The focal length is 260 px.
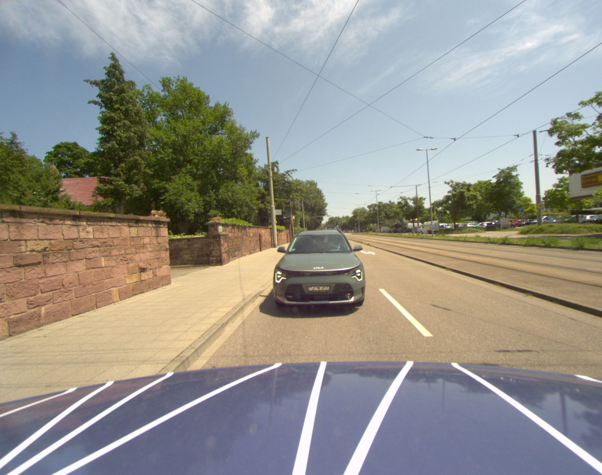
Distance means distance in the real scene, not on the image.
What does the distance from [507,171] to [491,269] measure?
39127 mm

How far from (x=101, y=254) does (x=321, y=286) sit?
475 centimetres

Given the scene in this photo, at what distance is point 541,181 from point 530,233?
524 centimetres

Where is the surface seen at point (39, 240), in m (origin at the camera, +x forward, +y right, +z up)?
(4.64, -4.25, -0.04)

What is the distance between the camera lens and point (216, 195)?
31323 mm

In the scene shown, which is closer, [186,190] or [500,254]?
[500,254]

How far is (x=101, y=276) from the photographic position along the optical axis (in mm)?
5766

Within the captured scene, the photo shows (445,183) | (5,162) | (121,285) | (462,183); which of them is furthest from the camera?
(445,183)

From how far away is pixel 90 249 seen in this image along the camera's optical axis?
5.52 m

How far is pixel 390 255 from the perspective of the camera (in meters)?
15.6

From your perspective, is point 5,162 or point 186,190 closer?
point 186,190

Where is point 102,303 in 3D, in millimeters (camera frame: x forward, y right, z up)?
(5754, -4064, -1380)

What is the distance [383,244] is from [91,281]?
2300cm

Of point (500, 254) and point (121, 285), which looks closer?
point (121, 285)

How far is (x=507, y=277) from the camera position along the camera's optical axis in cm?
707

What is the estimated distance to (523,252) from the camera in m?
11.9

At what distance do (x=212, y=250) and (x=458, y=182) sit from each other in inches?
1718

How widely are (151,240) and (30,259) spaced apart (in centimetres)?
287

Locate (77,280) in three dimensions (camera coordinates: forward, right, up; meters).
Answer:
(5.22, -4.14, -0.80)

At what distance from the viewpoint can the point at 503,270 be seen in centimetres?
814

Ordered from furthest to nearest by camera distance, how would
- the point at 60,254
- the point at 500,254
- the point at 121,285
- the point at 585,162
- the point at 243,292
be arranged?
1. the point at 585,162
2. the point at 500,254
3. the point at 243,292
4. the point at 121,285
5. the point at 60,254

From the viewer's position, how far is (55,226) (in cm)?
489

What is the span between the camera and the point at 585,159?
1682cm
